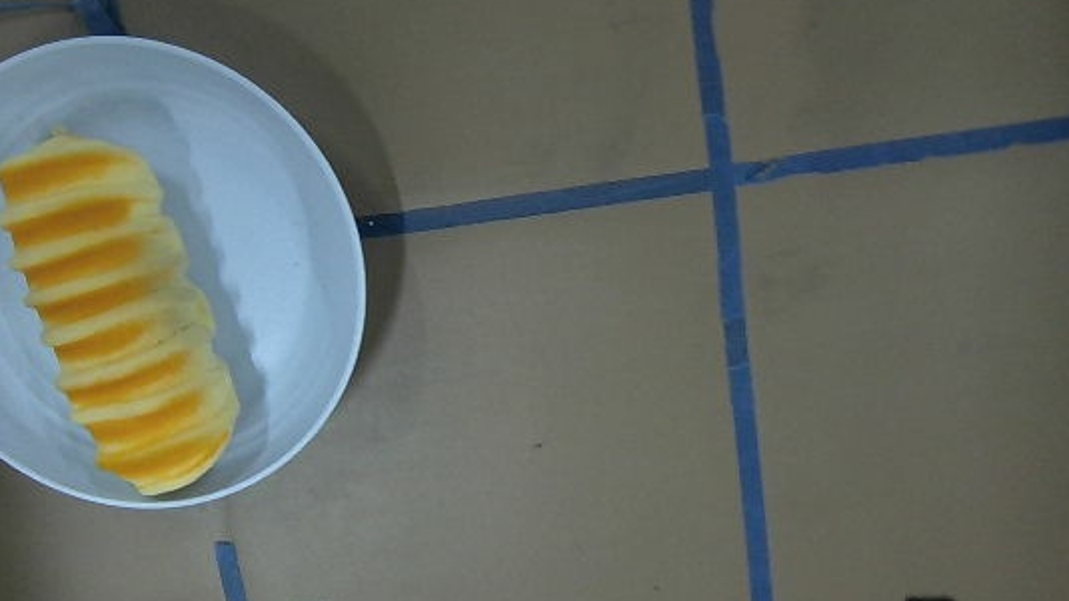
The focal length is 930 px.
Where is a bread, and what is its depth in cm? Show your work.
Position in the image: (98, 254)
Opposite edges: (53, 136), (188, 482)
Size in pixels = sqrt((188 - 53)^2 + (482 - 136)^2) = 371 px
Actual size ≈ 15.1 cm
Depth = focal length * actual size / size in pixels = 930 * 15.1 / 371 = 37.9 cm
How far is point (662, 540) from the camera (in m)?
0.432
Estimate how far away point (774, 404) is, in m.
0.416
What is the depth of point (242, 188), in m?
0.404
